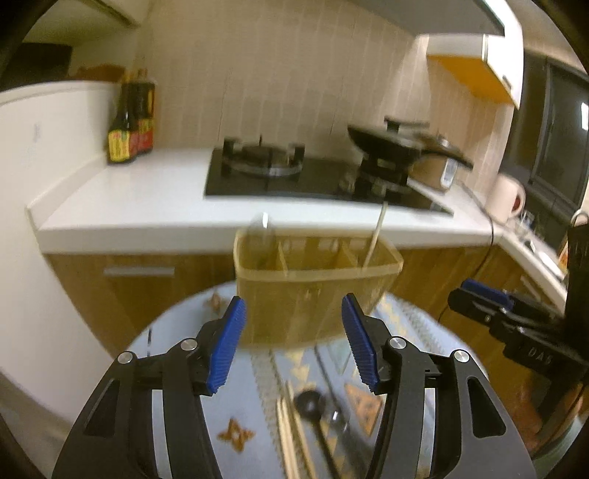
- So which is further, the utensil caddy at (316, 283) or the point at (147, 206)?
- The point at (147, 206).
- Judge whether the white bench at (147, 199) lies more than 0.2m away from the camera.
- Yes.
